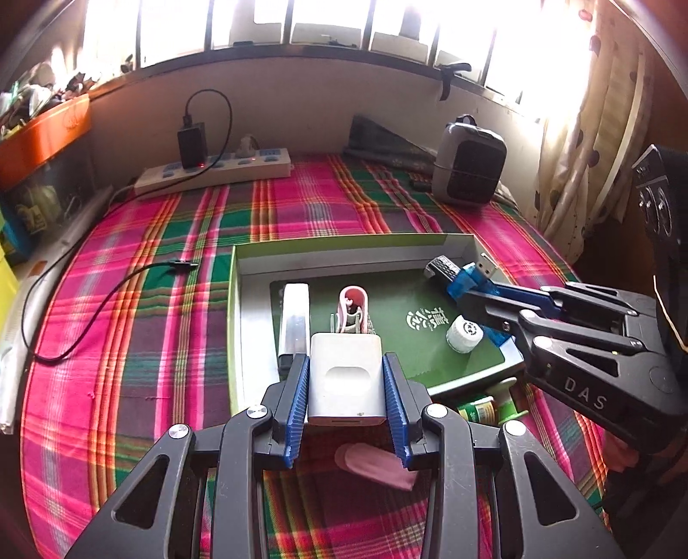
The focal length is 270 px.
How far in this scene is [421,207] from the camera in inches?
14.07

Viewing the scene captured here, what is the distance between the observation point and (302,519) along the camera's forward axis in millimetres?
110

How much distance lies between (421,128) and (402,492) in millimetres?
571

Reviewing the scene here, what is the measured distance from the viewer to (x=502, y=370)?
15.2 centimetres

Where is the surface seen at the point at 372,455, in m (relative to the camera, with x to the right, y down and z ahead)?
(0.016, 0.087, 0.122)

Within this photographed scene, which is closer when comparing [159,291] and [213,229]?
[159,291]

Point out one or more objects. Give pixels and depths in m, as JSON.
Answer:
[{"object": "white charger", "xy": [345, 378], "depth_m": 0.106}, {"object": "green tray", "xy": [344, 245], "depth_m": 0.228}, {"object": "plaid cloth", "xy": [129, 344], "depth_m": 0.163}]

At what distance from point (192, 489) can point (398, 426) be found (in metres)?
0.068

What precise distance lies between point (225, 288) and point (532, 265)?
1.260 feet

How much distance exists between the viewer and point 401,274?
249mm

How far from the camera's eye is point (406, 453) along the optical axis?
66 millimetres

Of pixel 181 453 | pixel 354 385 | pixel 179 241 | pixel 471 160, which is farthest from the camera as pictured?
pixel 471 160

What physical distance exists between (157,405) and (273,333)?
0.344 ft

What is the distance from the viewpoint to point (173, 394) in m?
0.147

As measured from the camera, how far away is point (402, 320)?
0.213m

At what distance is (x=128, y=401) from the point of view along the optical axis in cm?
13.3

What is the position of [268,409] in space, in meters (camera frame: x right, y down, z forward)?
(-0.025, 0.039, 0.080)

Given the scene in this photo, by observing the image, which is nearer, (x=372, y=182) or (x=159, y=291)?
(x=159, y=291)
